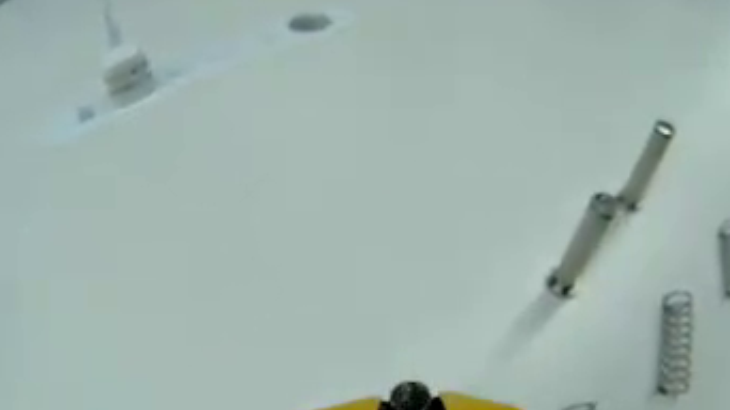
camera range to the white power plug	27.2 cm
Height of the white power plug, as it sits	4.2 cm
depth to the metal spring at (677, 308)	18.8 cm
